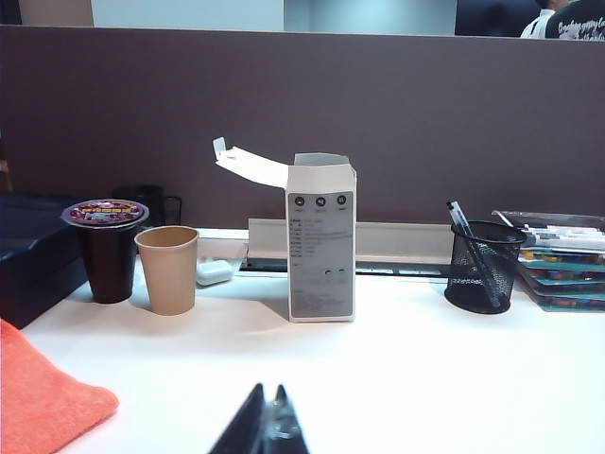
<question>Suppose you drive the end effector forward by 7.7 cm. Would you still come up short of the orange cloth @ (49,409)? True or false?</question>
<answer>True.</answer>
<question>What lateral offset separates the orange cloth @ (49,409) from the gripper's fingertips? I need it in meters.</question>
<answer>0.207 m to the left.</answer>
